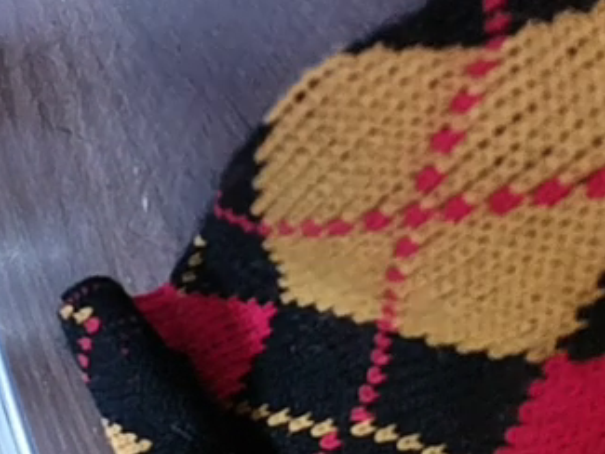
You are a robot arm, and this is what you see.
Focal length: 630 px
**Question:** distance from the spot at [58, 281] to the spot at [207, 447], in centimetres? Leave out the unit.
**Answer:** 9.6

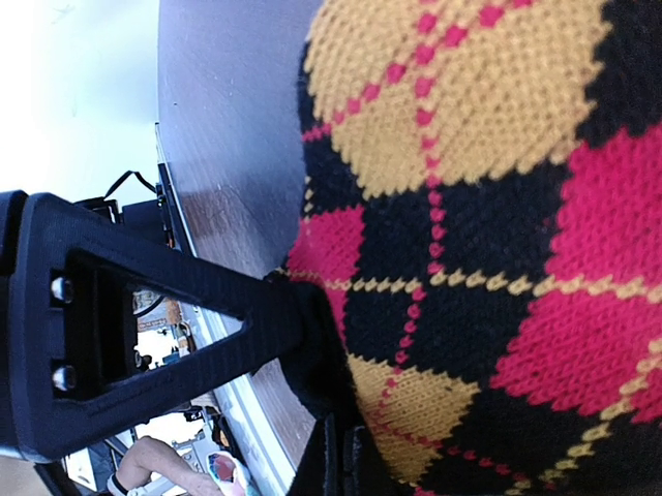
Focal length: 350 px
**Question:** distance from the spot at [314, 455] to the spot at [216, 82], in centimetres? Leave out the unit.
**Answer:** 16.6

